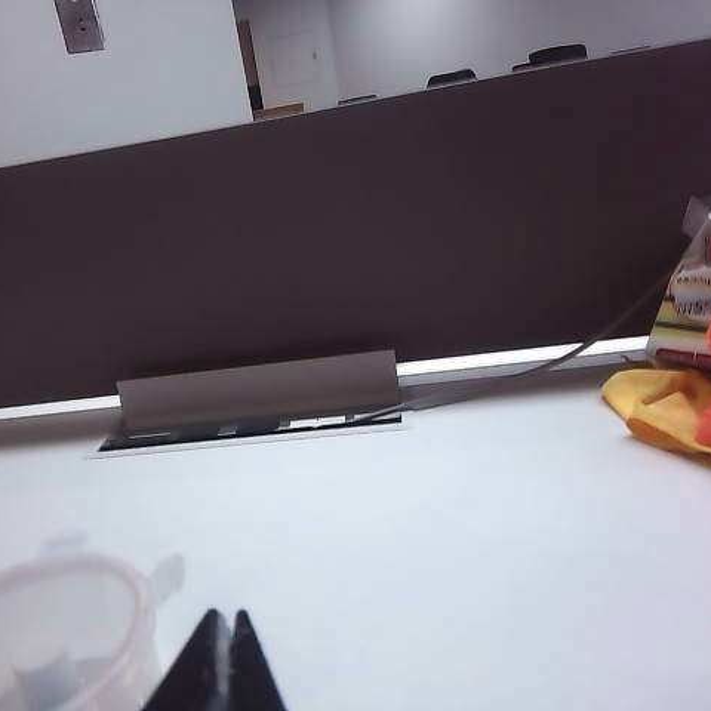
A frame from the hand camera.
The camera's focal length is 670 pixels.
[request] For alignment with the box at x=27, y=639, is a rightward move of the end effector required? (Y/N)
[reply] N
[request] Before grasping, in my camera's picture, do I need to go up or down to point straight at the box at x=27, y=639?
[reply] Go down to aim at the box at x=27, y=639.
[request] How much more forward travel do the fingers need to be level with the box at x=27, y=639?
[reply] Close to 0.215 m.
